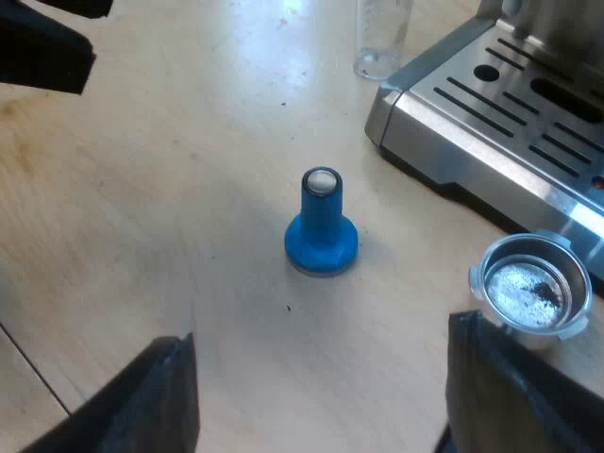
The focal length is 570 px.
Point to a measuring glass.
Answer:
[382,39]

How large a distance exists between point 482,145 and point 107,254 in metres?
0.265

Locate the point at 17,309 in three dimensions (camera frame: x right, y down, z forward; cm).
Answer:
(-18.9, 4.7, 37.5)

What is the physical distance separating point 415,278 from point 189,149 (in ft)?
0.669

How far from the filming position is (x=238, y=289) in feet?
1.260

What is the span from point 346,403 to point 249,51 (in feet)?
1.092

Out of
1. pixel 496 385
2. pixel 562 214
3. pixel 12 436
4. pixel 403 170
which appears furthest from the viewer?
pixel 403 170

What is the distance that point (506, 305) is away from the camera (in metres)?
0.327

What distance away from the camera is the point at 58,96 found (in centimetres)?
48.8

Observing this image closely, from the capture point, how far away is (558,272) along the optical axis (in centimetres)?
33.1

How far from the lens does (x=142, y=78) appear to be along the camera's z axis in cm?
50.2

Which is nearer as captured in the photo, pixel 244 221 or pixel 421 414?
pixel 421 414

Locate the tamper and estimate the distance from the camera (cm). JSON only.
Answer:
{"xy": [321, 231], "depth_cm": 36.7}

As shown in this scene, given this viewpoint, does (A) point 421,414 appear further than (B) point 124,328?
No

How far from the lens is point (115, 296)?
0.380 metres

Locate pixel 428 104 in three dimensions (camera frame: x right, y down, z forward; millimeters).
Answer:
(83, -93, 404)

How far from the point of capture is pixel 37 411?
0.337m

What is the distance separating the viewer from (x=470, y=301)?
380 millimetres

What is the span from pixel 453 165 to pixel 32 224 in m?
0.299
